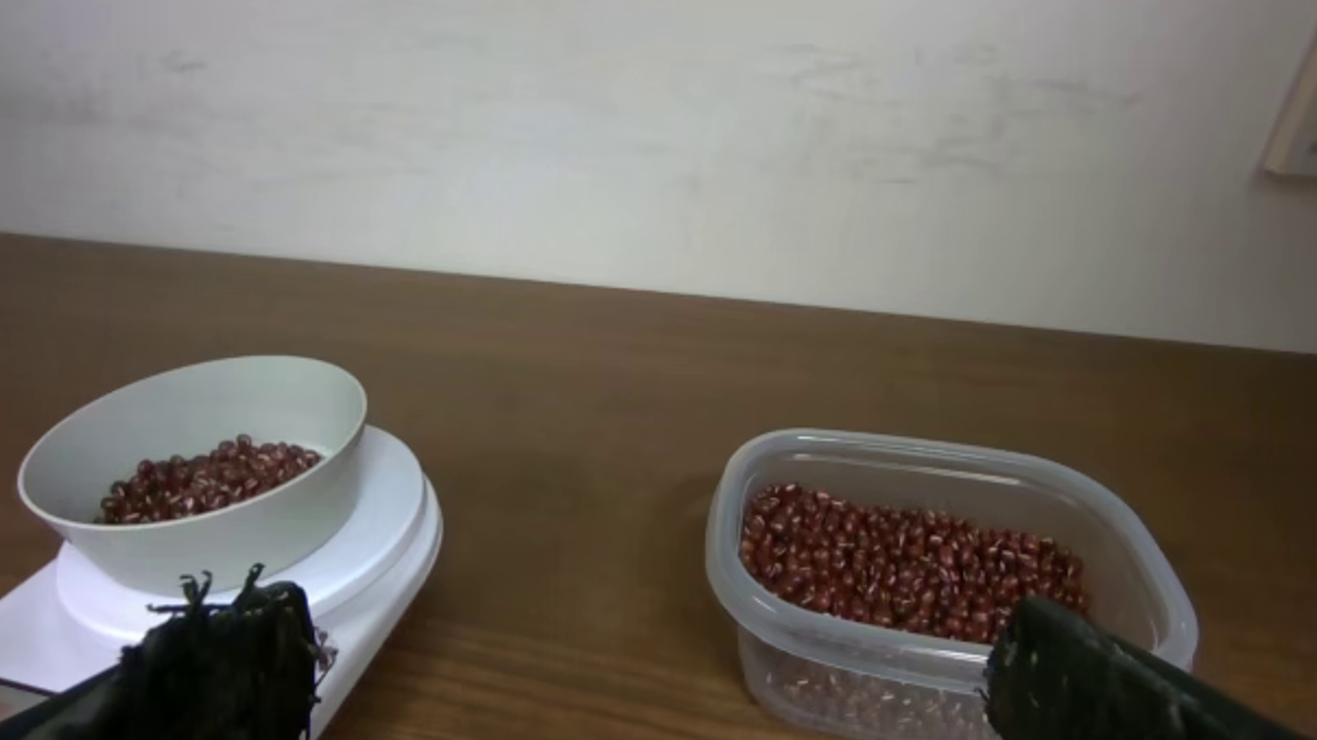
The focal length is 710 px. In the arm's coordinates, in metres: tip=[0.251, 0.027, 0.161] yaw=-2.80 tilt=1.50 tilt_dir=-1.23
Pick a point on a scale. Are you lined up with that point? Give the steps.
Scale: at (51, 631)
Going straight down, the gripper lands: below the image
Offset right in the image ≈ -0.235 m
Offset up in the image ≈ 0.120 m
Image right, in the arm's axes = (cos(yaw), sin(yaw)) = (cos(-2.80), sin(-2.80)) = (-0.942, -0.335)
Image up, in the arm's axes = (-sin(yaw), cos(yaw)) = (0.335, -0.942)
Move = offset right × image right + offset up × image up = -0.235 × (-0.942, -0.335) + 0.120 × (0.335, -0.942) = (0.262, -0.034) m
Goal = tip + move = (0.251, 0.027) + (0.262, -0.034) = (0.513, -0.007) m
Distance to move = √(0.262² + (-0.034)²) = 0.264 m
Lined up (within 0.02 m)? 0.264 ≥ 0.02, so no
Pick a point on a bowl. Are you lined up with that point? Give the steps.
Bowl: at (280, 398)
Going straight down, the gripper lands: below the image
Offset right in the image ≈ -0.184 m
Offset up in the image ≈ 0.222 m
Image right, in the arm's axes = (cos(yaw), sin(yaw)) = (cos(-2.80), sin(-2.80)) = (-0.942, -0.335)
Image up, in the arm's axes = (-sin(yaw), cos(yaw)) = (0.335, -0.942)
Move = offset right × image right + offset up × image up = -0.184 × (-0.942, -0.335) + 0.222 × (0.335, -0.942) = (0.248, -0.147) m
Goal = tip + move = (0.251, 0.027) + (0.248, -0.147) = (0.499, -0.120) m
Distance to move = √(0.248² + (-0.147)²) = 0.288 m
Lined up (within 0.02 m)? 0.288 ≥ 0.02, so no
